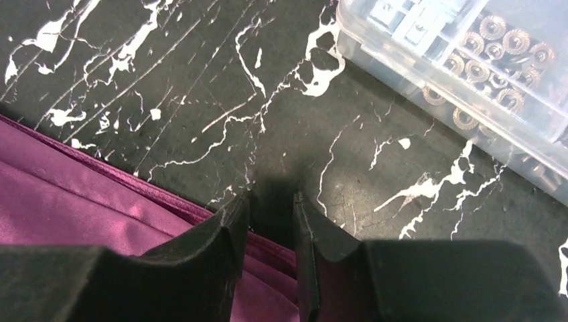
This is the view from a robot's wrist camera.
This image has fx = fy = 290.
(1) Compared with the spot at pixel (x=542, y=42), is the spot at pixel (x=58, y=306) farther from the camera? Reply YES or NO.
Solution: NO
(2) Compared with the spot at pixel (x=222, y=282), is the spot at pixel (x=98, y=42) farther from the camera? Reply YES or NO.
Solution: YES
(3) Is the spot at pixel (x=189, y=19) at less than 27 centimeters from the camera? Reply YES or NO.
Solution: YES
